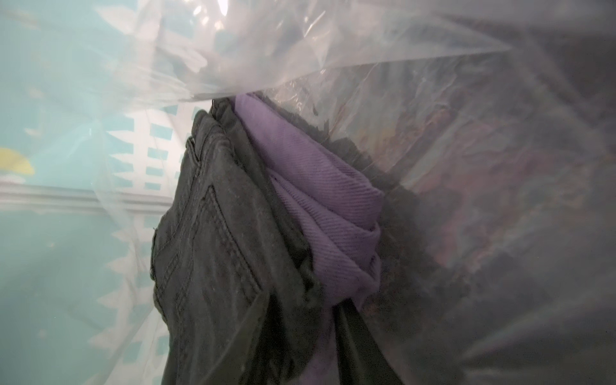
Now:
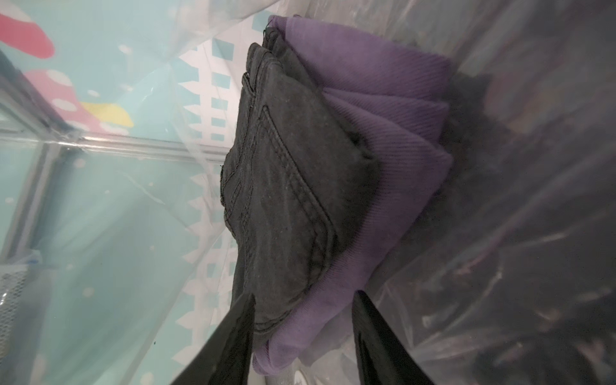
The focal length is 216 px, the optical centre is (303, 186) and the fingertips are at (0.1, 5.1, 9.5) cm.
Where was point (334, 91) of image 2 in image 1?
[284, 182]
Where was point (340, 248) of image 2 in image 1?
[294, 375]
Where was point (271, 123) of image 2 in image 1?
[217, 209]
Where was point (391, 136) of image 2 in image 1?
[332, 259]
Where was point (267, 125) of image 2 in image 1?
[213, 210]
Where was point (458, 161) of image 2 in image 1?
[397, 277]
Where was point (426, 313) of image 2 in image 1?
out of view
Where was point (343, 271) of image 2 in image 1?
out of view
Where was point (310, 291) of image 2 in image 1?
out of view
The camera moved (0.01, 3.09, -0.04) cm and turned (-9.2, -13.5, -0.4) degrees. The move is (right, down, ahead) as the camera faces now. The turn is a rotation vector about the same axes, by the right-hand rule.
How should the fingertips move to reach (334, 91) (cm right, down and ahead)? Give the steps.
Same point in image 1: (284, 182)
Lens distortion: small, but non-square pixels can throw off triangulation
Depth by eye ≈ 11.3 cm
Right of the camera ≈ 1.7 cm
Down from the camera ≈ -4.6 cm
Offset = (right, down, depth) - fingertips = (1.7, -4.6, 11.3) - (0.1, 5.1, 9.5) = (1.6, -9.7, 1.8) cm
If I closed now, would that point be between the fingertips? no
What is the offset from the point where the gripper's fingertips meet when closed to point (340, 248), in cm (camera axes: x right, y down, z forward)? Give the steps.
Same point in image 1: (294, 375)
Lens distortion: small
Without the rotation = (294, 375) rotated by (9.2, 13.5, 0.4) degrees = (343, 323)
Parallax in y = 323 - 248 = 75 px
Pixels from centre = 323 - 186 = 137 px
Depth = (focal length × move down - pixels from centre × move ahead) / parallax = (216 × 3.09 - 137 × (-0.04)) / 75 = (667.44 - (-5.48)) / 75 = 672.92 / 75 = 9.0 cm
Right of the camera ≈ 1.6 cm
Down from the camera ≈ 2.4 cm
Offset = (right, down, depth) - fingertips = (1.6, 2.4, 9.0) - (0.1, 5.1, 9.5) = (1.5, -2.7, -0.5) cm
If I closed now, would that point be between the fingertips? no
